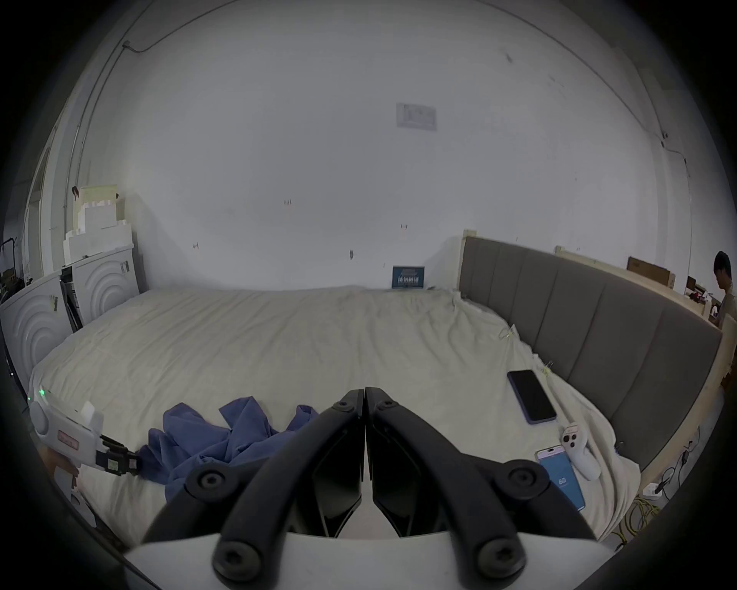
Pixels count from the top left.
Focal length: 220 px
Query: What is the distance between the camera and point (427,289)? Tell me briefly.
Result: Close to 112.0 centimeters.
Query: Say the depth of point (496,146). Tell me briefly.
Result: Estimated at 94.6 centimeters.
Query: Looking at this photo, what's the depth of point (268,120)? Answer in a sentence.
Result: The depth is 85.0 centimeters.
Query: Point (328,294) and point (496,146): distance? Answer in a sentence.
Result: My estimate is 129.4 centimeters.
